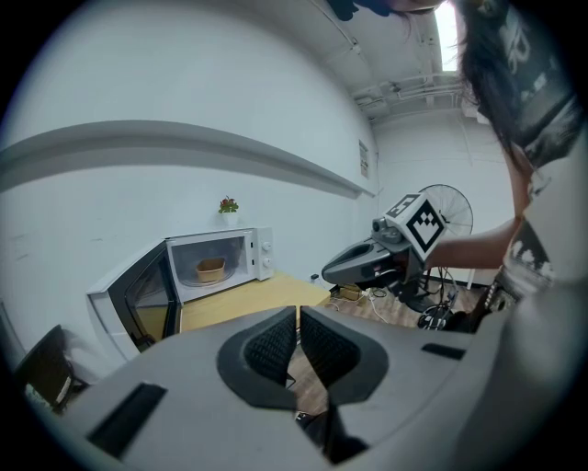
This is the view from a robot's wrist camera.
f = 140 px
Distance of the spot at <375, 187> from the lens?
7.6 feet

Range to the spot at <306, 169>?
4.1 feet

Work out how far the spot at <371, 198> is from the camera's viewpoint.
7.7 feet

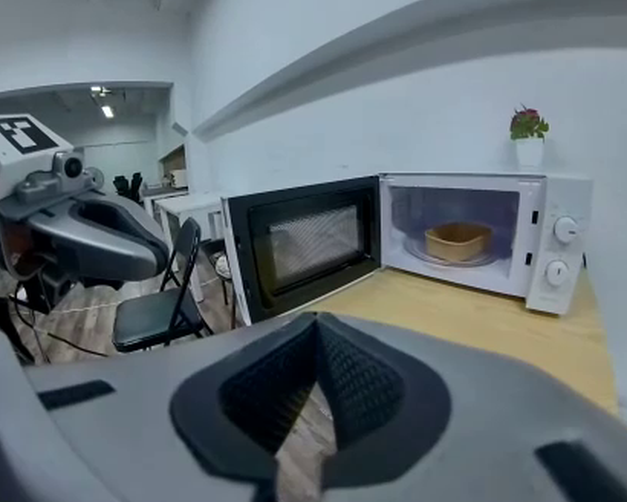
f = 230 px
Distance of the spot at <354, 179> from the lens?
1.5 feet

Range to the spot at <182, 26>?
6.2 feet

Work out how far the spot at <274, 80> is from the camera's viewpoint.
3.5 feet

